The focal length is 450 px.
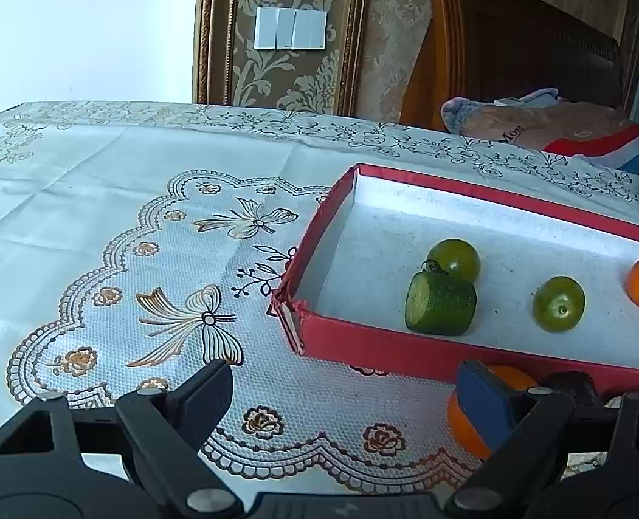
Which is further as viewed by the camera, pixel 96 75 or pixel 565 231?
pixel 96 75

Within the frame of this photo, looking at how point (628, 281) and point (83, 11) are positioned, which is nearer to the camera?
point (628, 281)

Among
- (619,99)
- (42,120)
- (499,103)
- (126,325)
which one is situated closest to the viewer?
(126,325)

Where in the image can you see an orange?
[463,428]

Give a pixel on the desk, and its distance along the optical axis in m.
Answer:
[47, 230], 0.297 m

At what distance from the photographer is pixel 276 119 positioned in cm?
57.2

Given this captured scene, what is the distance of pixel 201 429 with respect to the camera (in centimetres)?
10.9

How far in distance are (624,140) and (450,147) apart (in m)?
1.269

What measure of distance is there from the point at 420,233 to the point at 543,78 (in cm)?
151.2

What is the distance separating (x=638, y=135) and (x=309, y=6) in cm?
143.5

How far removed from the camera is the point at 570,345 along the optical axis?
243mm

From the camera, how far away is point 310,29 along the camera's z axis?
89.8 centimetres

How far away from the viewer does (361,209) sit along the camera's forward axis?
363mm

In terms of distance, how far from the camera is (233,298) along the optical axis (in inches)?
10.15

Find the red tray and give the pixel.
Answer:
[472, 352]

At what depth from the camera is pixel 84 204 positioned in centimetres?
33.4

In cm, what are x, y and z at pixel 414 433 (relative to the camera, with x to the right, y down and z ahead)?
(4.2, 7.7, 18.9)

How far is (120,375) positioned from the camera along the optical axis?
0.654 ft

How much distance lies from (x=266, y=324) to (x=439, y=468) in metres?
0.117

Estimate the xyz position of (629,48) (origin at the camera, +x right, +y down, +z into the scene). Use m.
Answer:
(1.992, -1.377, 2.214)
